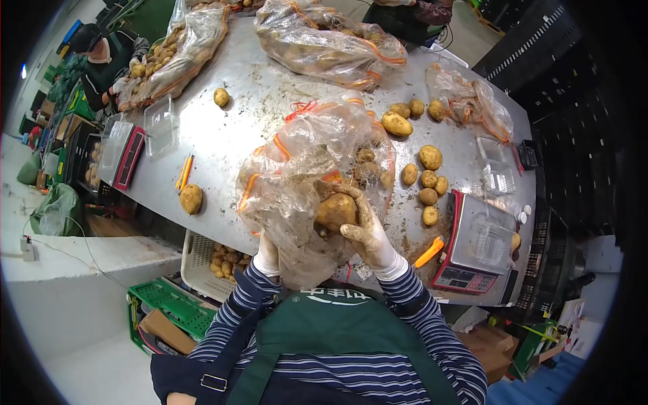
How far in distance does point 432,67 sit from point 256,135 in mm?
790

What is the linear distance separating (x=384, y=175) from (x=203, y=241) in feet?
3.260

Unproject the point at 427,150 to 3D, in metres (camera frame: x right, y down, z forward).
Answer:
(0.373, -0.161, 0.590)

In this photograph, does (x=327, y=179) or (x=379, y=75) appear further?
(x=379, y=75)

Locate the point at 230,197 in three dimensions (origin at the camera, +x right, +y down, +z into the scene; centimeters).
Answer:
(-27.3, -0.8, 64.6)

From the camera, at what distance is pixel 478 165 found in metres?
0.633

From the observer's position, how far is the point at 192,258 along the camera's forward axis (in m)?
0.958

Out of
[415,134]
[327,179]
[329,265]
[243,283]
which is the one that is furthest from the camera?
[415,134]

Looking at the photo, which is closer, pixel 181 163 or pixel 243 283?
pixel 243 283

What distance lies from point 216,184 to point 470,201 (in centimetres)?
84.4

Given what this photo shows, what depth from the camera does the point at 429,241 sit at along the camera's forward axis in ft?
1.986

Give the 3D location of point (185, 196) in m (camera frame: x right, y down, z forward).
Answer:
(-0.414, -0.010, 0.585)

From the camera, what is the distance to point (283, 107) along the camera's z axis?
2.255 feet

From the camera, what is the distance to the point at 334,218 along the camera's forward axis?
0.918 feet

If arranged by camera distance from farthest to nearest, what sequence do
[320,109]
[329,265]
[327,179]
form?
[320,109] → [329,265] → [327,179]

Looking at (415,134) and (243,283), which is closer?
(243,283)

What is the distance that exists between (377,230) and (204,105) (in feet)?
2.678

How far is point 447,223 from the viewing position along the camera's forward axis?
2.017 ft

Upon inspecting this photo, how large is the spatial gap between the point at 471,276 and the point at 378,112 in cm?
66.7

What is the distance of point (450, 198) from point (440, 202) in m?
0.052

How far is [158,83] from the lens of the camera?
59.2cm

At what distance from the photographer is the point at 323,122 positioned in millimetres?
506

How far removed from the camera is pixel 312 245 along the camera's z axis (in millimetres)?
306
